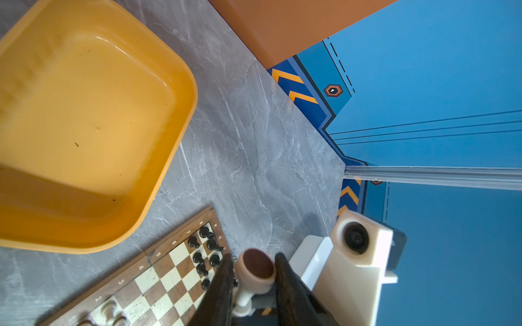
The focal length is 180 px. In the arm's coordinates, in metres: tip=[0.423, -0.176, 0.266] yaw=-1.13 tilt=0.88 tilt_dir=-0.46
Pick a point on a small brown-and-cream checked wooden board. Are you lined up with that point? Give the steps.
Small brown-and-cream checked wooden board: at (155, 290)
Spot straight below the gripper: (253, 265)
Offset right in the picture: about 0.023 m (as if seen from straight overhead; perspective puts the point's pixel left of the landing spot)
Offset up in the picture: about -0.126 m
Picture right, in the arm's axes = (cos(yaw), sin(yaw)) = (cos(-1.13), sin(-1.13)) = (0.427, -0.904)
Picture up, in the arm's axes = (-sin(yaw), cos(yaw)) = (0.904, 0.427)
Move = offset right * picture right + offset up * picture up = 0.023 * (0.427, -0.904) + (-0.126) * (0.904, 0.427) = (-0.104, -0.075) m
Target = tip + move = (0.423, -0.176) + (-0.104, -0.075) = (0.319, -0.251) m
Distance to move = sqrt((-0.104)^2 + (-0.075)^2) = 0.128 m
Lined up (within 0.02 m)? 0.128 >= 0.02, so no
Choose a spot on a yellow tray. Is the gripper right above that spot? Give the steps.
Yellow tray: at (98, 91)
Spot straight below the gripper: (253, 265)
Offset right in the picture: about -0.047 m
Offset up in the picture: about 0.143 m
Picture right, in the arm's axes = (cos(yaw), sin(yaw)) = (cos(-1.13), sin(-1.13)) = (0.427, -0.904)
Picture up, in the arm's axes = (-sin(yaw), cos(yaw)) = (0.904, 0.427)
Move = offset right * picture right + offset up * picture up = -0.047 * (0.427, -0.904) + 0.143 * (0.904, 0.427) = (0.109, 0.104) m
Target = tip + move = (0.423, -0.176) + (0.109, 0.104) = (0.532, -0.072) m
Distance to move = sqrt(0.109^2 + 0.104^2) = 0.151 m
Lined up (within 0.02 m)? 0.151 >= 0.02, so no
